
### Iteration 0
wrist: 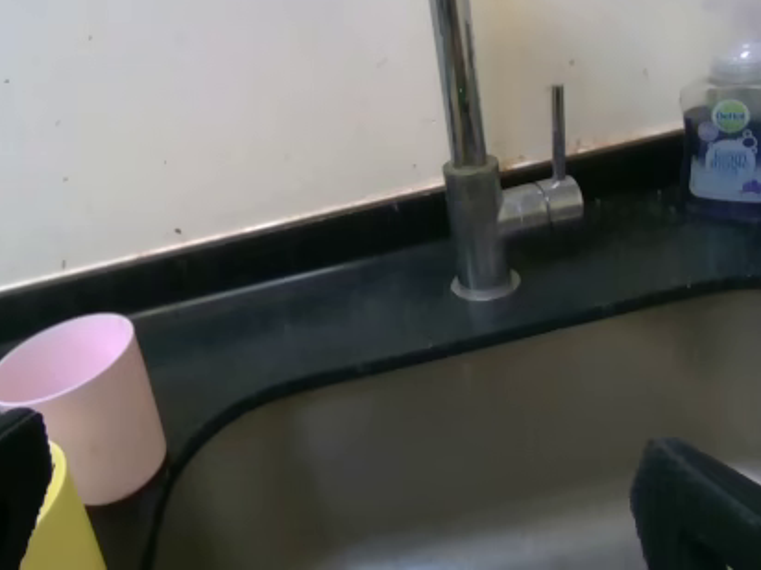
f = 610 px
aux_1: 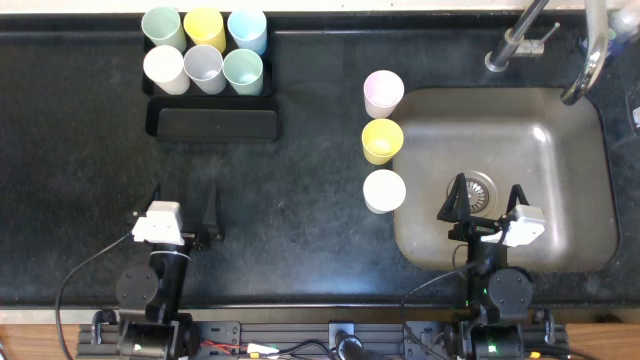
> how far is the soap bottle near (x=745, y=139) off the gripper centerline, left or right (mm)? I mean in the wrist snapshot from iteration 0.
Right: 260 millimetres
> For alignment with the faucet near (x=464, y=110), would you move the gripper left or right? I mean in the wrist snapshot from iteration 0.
Right

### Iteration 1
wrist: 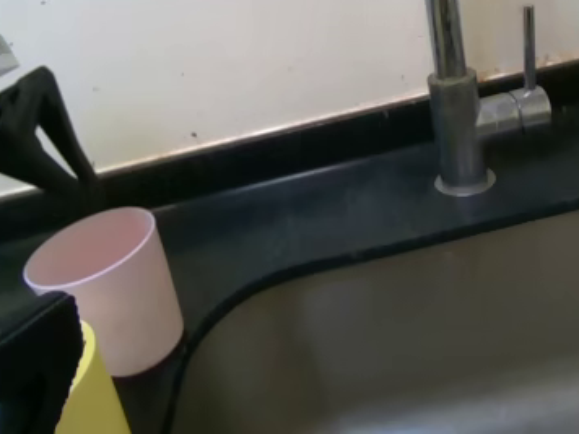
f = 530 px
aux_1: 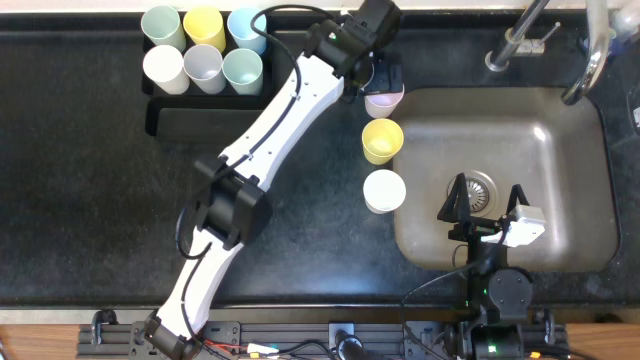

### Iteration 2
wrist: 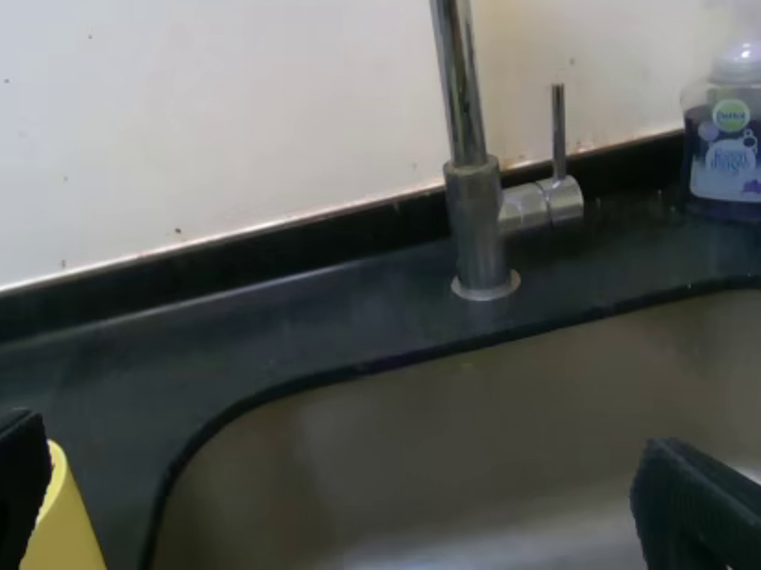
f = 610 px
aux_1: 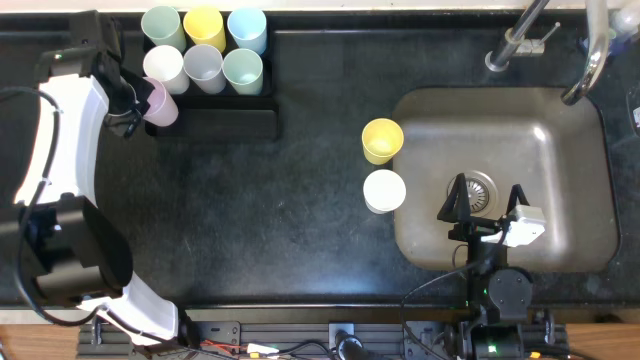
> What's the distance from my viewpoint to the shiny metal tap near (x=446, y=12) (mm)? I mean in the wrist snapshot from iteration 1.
353 millimetres
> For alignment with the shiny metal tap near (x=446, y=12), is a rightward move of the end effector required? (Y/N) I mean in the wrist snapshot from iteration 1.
Y
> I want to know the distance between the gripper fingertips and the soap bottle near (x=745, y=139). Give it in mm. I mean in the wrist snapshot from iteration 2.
409 millimetres
